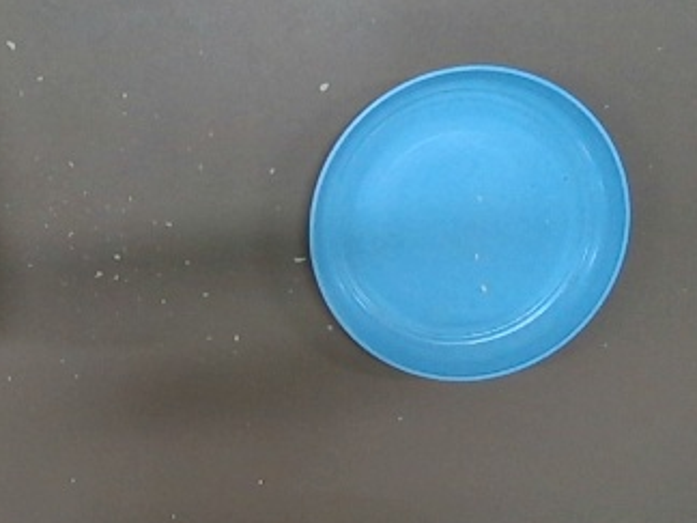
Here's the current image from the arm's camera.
The surface at (x=127, y=323) lies at a distance from the surface at (x=581, y=250) of about 30.0 cm.
The surface at (x=54, y=233) lies at a distance from the blue plate seen at (x=467, y=220) of about 26.8 cm.
The surface at (x=562, y=388) lies at a distance from the surface at (x=308, y=218) of about 21.1 cm.
The surface at (x=297, y=401) lies at a distance from the surface at (x=278, y=459) of about 4.6 cm.
Seen from the camera, the blue plate seen at (x=467, y=220) lies at a depth of 55.0 cm.
The surface at (x=54, y=233) has a depth from the camera of 52.8 cm.
